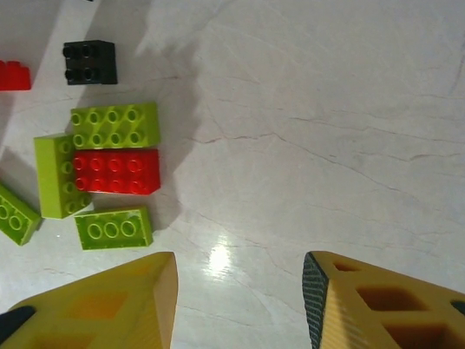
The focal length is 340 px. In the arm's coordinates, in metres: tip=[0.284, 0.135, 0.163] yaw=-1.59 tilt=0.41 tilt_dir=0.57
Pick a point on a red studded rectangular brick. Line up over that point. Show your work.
Red studded rectangular brick: at (115, 172)
Spot straight below the gripper: (290, 165)
Gap right in the picture ≈ -0.128 m
Gap up in the picture ≈ -0.006 m
Picture right, in the arm's axes = (cos(yaw), sin(yaw)) = (cos(-1.59), sin(-1.59)) = (-0.019, -1.000)
Picture up, in the arm's axes = (-sin(yaw), cos(yaw)) = (1.000, -0.019)
Move = gap right × picture right + gap up × picture up = -0.128 × (-0.019, -1.000) + (-0.006) × (1.000, -0.019) = (-0.004, 0.128) m
New position = tip + move = (0.284, 0.135) + (-0.004, 0.128) = (0.280, 0.263) m
Length of the move = √((-0.004)² + 0.128²) = 0.128 m
Lined up before the move (within 0.02 m)? 0.128 ≥ 0.02, so no
